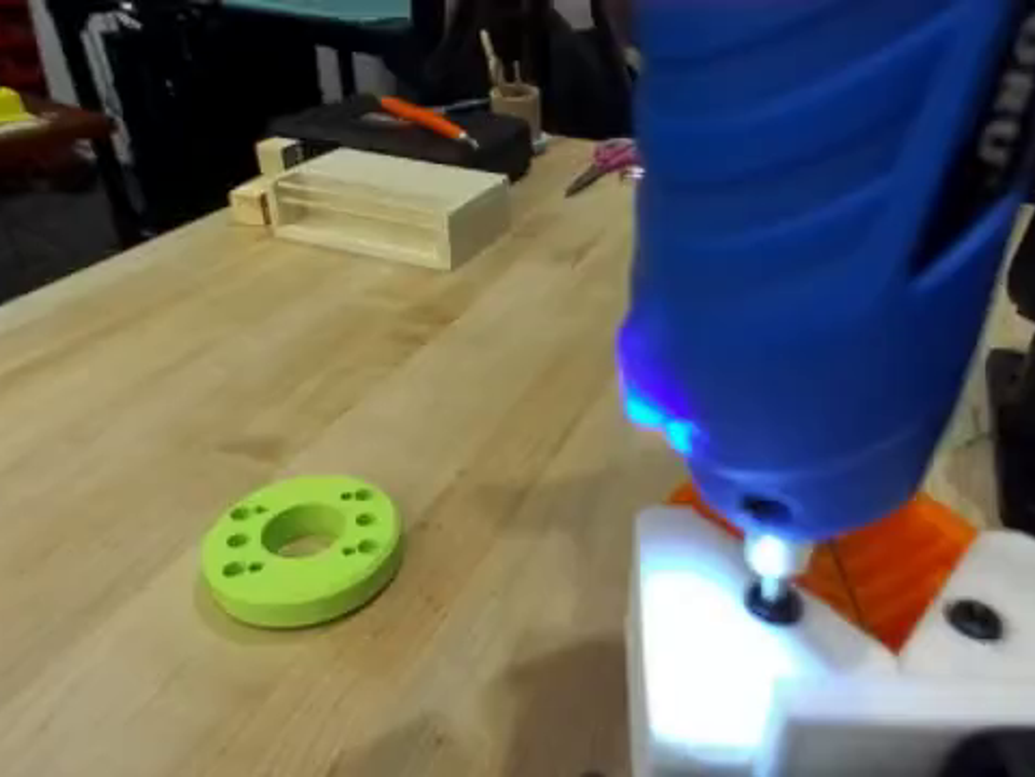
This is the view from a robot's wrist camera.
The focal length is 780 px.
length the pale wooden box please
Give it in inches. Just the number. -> 8
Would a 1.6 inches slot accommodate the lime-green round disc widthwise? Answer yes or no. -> no
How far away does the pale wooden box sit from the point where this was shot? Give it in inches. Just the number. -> 27
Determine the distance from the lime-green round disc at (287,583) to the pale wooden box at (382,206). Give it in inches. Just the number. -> 16
